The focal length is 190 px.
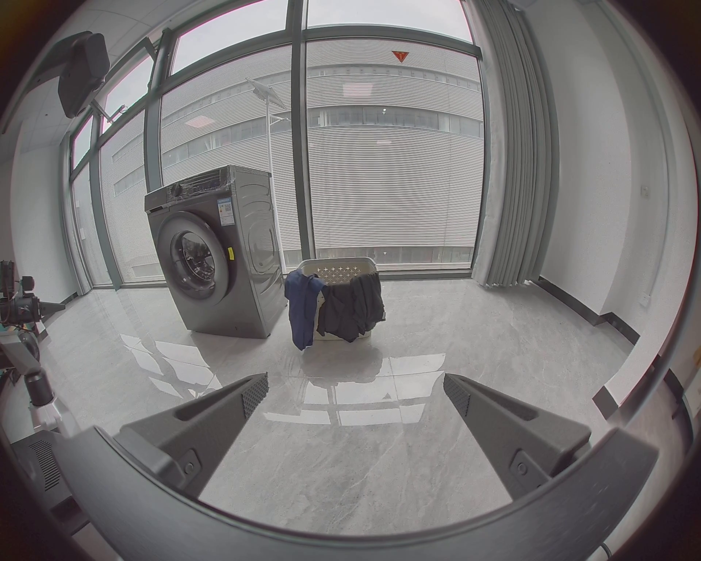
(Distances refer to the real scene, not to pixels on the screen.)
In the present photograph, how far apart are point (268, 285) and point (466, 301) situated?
128.0 cm

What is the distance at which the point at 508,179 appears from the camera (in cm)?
100.3

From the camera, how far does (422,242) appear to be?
4.990ft

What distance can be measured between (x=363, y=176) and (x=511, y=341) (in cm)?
143.3

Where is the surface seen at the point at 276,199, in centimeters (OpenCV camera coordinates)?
(-56.7, -61.5, 133.6)

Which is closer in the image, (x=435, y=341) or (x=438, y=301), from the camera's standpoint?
(x=435, y=341)

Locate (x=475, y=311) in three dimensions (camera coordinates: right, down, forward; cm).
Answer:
(80.3, 20.1, 109.2)

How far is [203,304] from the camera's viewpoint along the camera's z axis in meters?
0.81

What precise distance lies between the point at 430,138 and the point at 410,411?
1694 millimetres

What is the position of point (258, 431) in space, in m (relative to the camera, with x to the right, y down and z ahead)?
(-0.313, 0.513, 0.500)

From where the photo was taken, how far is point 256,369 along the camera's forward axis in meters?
0.76

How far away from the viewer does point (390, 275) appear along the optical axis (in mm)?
1555

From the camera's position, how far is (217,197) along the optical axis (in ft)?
2.04

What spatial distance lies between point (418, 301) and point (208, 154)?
2009 millimetres

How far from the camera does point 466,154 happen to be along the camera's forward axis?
121.0cm

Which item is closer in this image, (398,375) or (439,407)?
(439,407)

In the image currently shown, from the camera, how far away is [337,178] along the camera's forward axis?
1310mm

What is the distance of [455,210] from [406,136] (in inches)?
27.97

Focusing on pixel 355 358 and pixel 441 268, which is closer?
pixel 355 358

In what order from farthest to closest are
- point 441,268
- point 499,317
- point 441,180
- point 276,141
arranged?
point 441,268 > point 441,180 > point 276,141 > point 499,317

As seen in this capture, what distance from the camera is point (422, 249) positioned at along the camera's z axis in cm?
154.8

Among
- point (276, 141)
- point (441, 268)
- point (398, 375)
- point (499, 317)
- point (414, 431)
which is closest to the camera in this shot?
point (414, 431)

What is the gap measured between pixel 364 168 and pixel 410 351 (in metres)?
1.26
